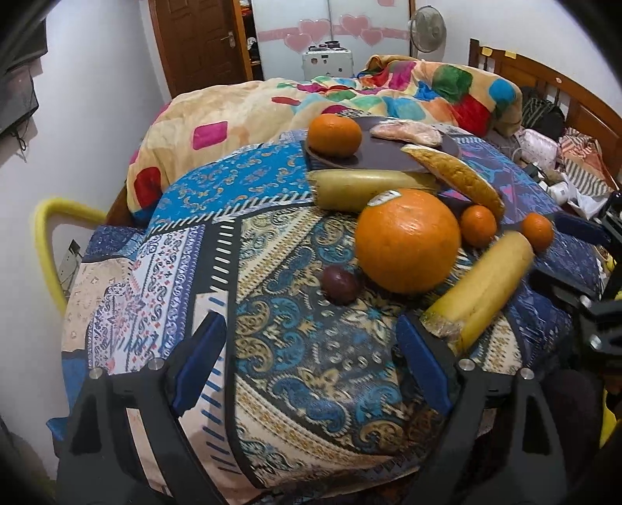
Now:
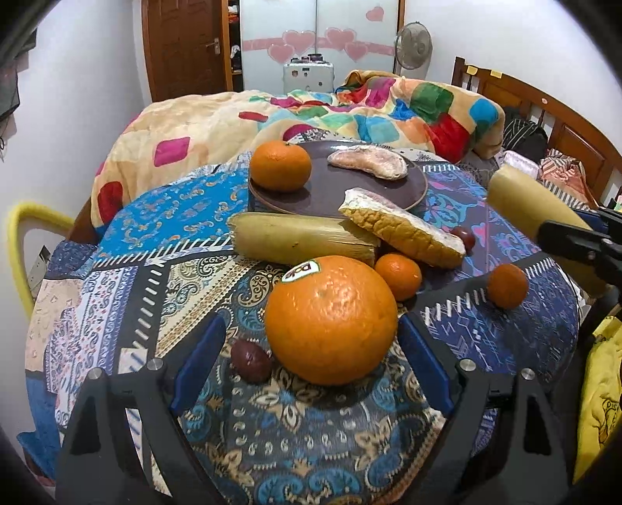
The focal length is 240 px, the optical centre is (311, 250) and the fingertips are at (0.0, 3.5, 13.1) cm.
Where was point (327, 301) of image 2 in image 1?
[412, 214]
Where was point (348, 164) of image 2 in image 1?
[389, 136]
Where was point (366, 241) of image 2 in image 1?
[431, 187]
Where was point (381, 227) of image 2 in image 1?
[447, 171]
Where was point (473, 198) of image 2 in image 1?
[499, 165]
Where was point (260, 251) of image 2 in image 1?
[340, 199]
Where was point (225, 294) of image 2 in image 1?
[303, 236]
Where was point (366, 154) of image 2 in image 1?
[404, 126]
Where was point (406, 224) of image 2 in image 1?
[465, 169]
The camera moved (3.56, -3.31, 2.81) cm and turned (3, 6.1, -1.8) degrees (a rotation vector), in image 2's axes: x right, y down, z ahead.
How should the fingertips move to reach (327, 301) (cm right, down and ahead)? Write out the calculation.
Match in image 1: (412, 214)
Lens distortion: small
Corrected for the turn = (412, 214) rotated by (-3, -6.1, 1.8) degrees = (383, 231)
Parallax in y = 231 - 301 = -70 px
Pixels from centre = 231 - 250 = -19 px
Depth = (focal length * move down - pixels from centre * move ahead) / parallax = (240 * (-3.31) - (-19) * 2.81) / (-70) = (-794.4 - (-53.39)) / (-70) = -741.01 / (-70) = 10.6 cm
Right of the camera = (x - centre x) * depth / focal length = (327 - 311) * 10.6 / 240 = 0.7 cm
Down from the camera = (y - centre y) * depth / focal length = (301 - 250) * 10.6 / 240 = 2.3 cm
Offset = (right, down, depth) - fingertips = (0.7, 2.3, 10.6) - (0.0, 3.5, 13.1) = (0.7, -1.2, -2.5) cm
Between the fingers? no
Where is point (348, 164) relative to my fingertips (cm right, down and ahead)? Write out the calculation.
Match in image 1: (389, 136)
Lens distortion: too large to triangulate
Estimated depth ≈ 28.1 cm
Right of the camera ≈ 4.5 cm
Down from the camera ≈ -10.6 cm
Offset = (right, down, depth) - fingertips = (4.5, -10.6, 28.1) - (0.0, 3.5, 13.1) = (4.5, -14.1, 15.0) cm
Between the fingers? no
